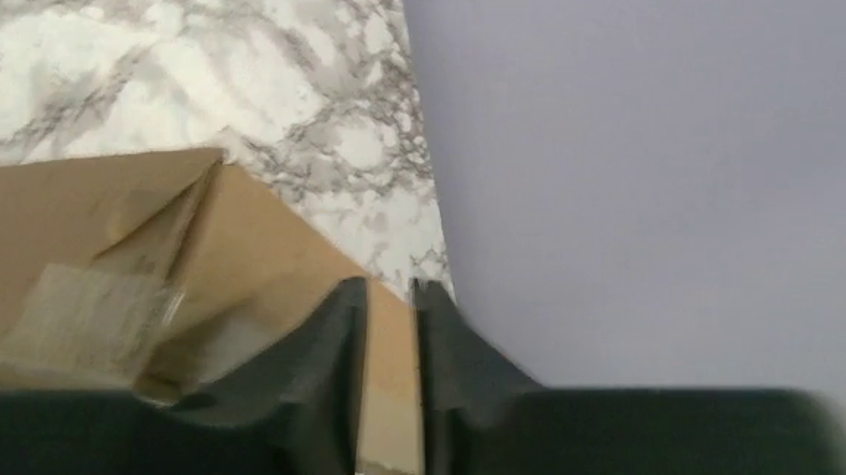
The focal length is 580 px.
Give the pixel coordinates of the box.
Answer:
<76, 227>
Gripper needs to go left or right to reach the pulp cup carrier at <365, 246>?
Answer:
This photo doesn't show any pulp cup carrier.
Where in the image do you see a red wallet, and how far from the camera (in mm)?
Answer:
This photo doesn't show any red wallet.
